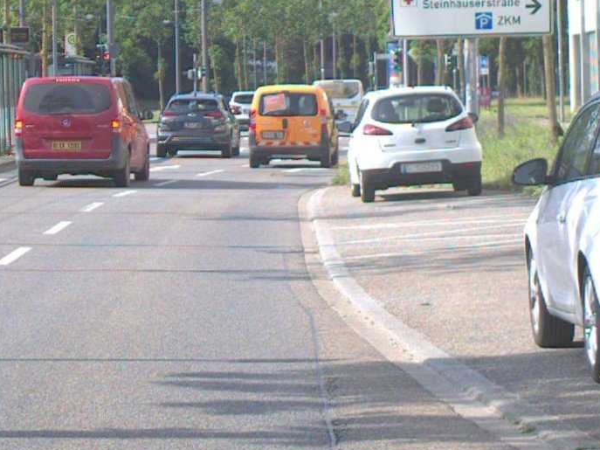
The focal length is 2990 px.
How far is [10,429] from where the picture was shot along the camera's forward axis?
13462mm

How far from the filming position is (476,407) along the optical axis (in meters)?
14.3

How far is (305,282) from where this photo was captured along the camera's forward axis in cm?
2330

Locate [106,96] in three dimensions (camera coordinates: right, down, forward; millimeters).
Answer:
(-3210, -2111, 49444)

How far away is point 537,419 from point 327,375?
2.52 meters

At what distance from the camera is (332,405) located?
568 inches

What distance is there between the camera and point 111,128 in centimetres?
4941

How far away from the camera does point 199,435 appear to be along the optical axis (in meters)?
13.3

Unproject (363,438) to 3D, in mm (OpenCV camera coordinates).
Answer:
(277, 927, 13172)

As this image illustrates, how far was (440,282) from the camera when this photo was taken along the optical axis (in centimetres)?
2241

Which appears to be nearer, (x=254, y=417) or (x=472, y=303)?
(x=254, y=417)

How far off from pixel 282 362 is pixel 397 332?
5.92ft

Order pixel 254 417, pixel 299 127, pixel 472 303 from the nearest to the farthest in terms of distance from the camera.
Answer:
pixel 254 417 < pixel 472 303 < pixel 299 127

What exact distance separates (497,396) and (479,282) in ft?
24.4

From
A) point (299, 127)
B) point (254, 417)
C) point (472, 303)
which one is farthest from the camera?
point (299, 127)

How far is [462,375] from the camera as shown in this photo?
15846 mm

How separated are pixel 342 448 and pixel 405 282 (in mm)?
9846

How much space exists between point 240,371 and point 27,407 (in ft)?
6.71

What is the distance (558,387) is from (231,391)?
5.34 ft

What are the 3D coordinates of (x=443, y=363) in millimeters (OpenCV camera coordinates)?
(784, 759, 16557)

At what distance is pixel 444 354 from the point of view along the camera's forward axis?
17.0 m
